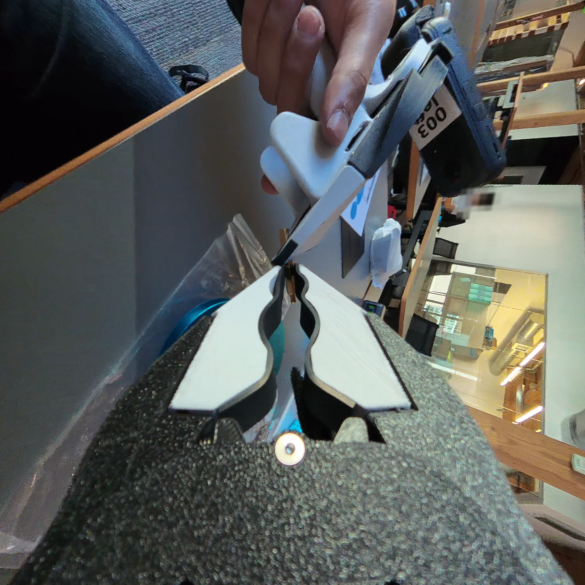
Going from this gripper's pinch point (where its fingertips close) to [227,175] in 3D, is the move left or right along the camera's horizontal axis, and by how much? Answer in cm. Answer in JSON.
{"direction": "left", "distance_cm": 6.1}

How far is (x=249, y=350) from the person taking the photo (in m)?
0.080

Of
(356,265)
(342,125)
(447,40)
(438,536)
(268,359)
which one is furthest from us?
(356,265)

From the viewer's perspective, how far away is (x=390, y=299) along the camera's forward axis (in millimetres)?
2612

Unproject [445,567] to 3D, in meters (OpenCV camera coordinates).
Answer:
(0.023, 0.042, 0.038)

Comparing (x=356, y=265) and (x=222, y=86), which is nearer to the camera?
(x=222, y=86)

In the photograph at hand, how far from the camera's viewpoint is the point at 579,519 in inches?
103.45

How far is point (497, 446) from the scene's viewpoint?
2.032 meters

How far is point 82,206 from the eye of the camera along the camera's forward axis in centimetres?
15.0

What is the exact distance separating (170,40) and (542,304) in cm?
577.7

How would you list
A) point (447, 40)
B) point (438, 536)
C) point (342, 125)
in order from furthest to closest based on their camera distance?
point (447, 40)
point (342, 125)
point (438, 536)

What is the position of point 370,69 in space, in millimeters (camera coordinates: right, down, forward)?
(41, -116, 128)

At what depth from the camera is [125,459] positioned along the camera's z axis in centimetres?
5.3

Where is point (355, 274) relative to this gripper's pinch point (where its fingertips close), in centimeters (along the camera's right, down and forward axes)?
(16.1, -3.2, 47.2)

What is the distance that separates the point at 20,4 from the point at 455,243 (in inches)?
234.19

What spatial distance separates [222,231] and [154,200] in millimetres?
69

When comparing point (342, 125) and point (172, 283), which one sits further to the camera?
point (172, 283)

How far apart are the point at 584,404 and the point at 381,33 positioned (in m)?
5.092

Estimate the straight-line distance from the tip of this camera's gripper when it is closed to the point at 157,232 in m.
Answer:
0.116

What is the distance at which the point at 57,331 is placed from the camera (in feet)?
0.505

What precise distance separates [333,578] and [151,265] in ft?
0.673

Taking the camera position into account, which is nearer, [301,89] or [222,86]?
[301,89]

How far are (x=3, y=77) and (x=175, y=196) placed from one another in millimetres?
199

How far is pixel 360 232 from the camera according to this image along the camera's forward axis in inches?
22.59

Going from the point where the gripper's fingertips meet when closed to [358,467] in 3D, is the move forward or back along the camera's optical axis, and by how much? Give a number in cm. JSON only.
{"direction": "back", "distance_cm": 10.4}

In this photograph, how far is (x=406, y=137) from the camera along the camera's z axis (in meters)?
0.928

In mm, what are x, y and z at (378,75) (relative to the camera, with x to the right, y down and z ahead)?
(89, -226, 255)
